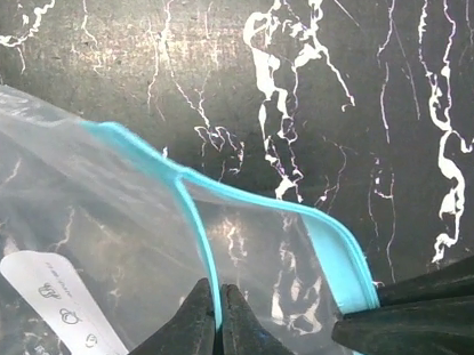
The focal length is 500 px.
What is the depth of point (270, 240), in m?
0.33
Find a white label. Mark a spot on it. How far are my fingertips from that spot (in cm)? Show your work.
Where the fingertips would meet: pixel (217, 294), depth ~ 14.9 cm
White label: pixel (40, 275), depth ~ 28.2 cm
Ahead = object depth - fingertip depth = 28.2 - 14.9 = 13.3 cm
Right of the fingertips ~ -10.3 cm
Down from the fingertips ~ 0.5 cm
Straight-line distance = sqrt(ahead**2 + right**2 + down**2) = sqrt(13.3**2 + (-10.3)**2 + 0.5**2) = 16.8 cm
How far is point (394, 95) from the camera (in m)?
0.34
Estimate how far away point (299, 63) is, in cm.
31.3
